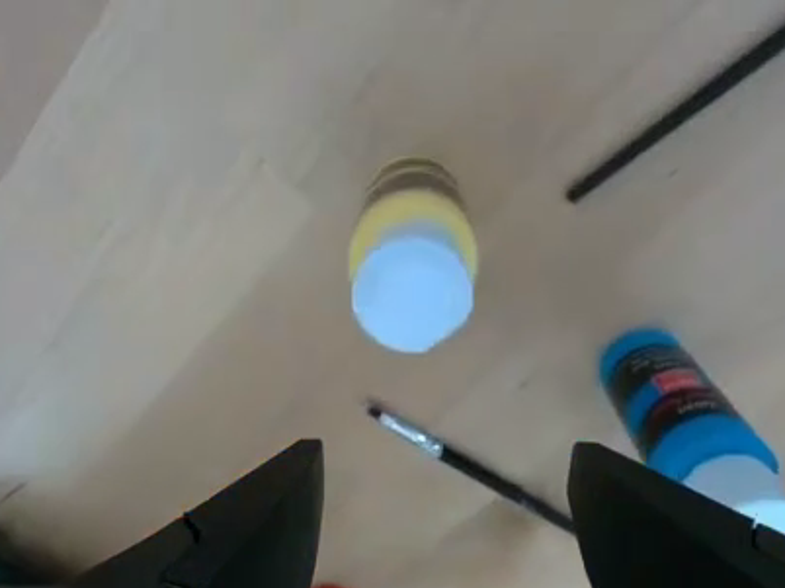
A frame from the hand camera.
[request] If we only count the gripper's forward direction, how far is the white cap seen at [411, 262] from the fingertips?
[reply] 3.8 centimeters
[request] Along the approach direction, how far must the gripper still advance to reach the blue-labelled bottle seen at [690, 422]?
[reply] 7.6 centimeters
[request] How far apart sideways are the gripper tips and the blue-labelled bottle seen at [690, 422], and in what direction?
[reply] 8.1 centimeters right
[request] Does the direction the gripper faces take it within 5 centimeters of the white cap seen at [411, 262]?
[reply] yes
[request] The thin dark paintbrush seen at [469, 463] within 30 centimeters of the fingers' ends?
[reply] yes
